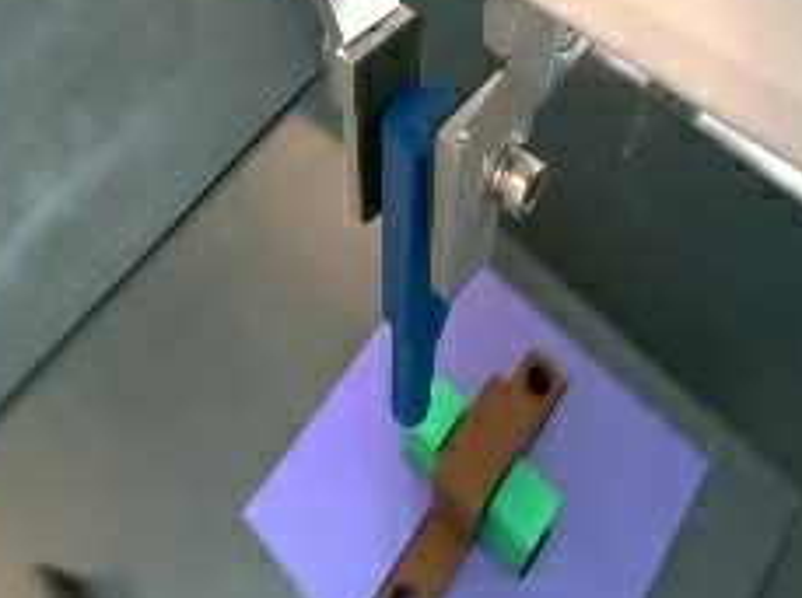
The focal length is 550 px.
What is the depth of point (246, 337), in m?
0.49
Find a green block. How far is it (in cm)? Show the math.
Position in the image: (523, 512)
Edge pixels: (495, 556), (542, 478)
Size in the image = √((542 − 495)² + (556 − 478)²) = 91 px
Actual size ≈ 5.6 cm
Depth = focal length × actual size ÷ size in the image = 550 × 5.6 ÷ 91 = 33.8 cm
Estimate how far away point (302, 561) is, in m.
0.37
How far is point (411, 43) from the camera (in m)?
0.14
